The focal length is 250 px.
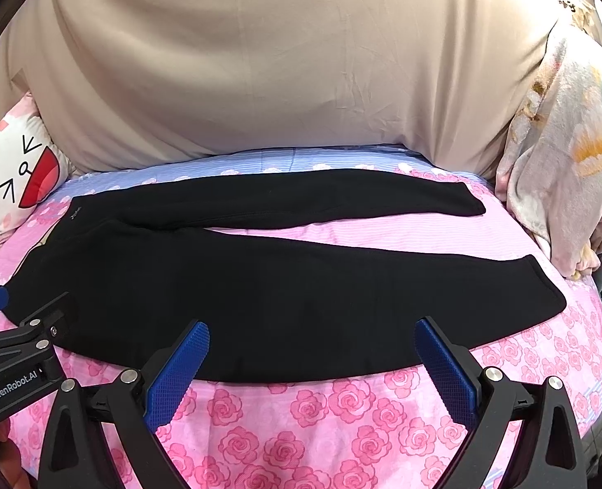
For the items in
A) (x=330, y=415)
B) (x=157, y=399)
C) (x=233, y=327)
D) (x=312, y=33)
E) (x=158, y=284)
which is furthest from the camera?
(x=312, y=33)

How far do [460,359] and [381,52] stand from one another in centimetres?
48.8

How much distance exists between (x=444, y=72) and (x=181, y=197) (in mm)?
557

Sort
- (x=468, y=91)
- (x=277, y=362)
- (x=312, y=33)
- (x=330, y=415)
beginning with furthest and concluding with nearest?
(x=468, y=91)
(x=312, y=33)
(x=277, y=362)
(x=330, y=415)

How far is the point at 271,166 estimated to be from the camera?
0.512 meters

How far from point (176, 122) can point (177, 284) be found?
366mm

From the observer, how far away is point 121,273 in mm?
254

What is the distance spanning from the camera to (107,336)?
193mm

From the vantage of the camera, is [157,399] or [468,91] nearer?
[157,399]

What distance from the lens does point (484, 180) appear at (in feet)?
1.732

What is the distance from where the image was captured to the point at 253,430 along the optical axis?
15.3cm

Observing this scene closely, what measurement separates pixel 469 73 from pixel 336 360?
583 millimetres

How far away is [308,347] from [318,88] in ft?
1.369

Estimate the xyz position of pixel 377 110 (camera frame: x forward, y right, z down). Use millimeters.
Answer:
(450, 152, -273)

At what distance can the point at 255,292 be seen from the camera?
0.251 m

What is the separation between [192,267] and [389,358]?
0.741 ft

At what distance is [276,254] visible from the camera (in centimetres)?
29.4

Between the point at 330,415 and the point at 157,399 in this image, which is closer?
the point at 157,399

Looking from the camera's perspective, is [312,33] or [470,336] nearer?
[470,336]

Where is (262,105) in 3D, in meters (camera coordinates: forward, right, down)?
(0.418, -0.072, -0.257)

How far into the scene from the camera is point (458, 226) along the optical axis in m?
0.371

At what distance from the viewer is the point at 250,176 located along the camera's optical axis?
0.445m

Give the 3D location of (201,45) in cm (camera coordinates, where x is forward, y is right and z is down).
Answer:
(31.3, -17.3, -34.0)
